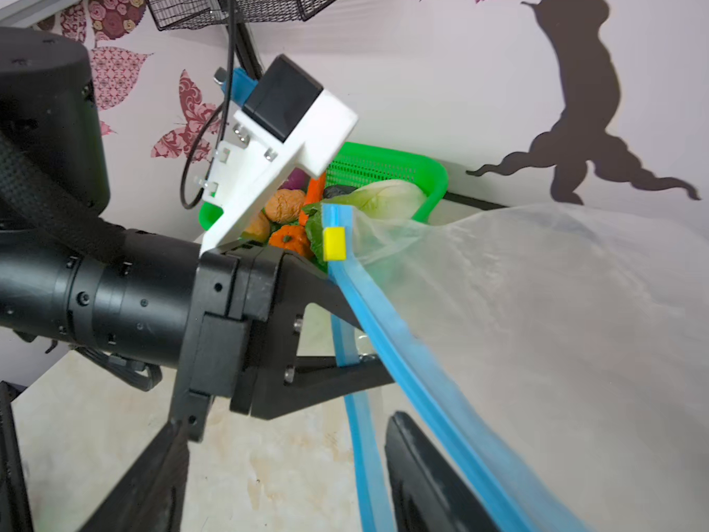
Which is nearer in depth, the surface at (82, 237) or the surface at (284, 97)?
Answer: The surface at (82, 237)
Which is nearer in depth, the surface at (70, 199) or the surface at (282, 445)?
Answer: The surface at (70, 199)
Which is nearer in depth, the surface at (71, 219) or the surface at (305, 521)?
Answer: The surface at (71, 219)
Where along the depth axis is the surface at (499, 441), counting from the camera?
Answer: 3.6 inches
